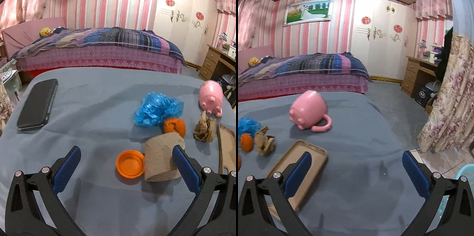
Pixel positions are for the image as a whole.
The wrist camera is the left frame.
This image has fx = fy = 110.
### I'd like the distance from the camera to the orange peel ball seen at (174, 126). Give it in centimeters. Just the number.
16.8

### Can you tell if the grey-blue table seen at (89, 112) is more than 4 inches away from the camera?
yep

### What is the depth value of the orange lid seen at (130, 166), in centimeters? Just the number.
14.5

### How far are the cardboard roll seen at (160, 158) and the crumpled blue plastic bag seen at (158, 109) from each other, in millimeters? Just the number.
86

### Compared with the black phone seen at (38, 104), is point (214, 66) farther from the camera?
yep

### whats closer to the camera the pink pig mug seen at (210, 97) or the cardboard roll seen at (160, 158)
cardboard roll

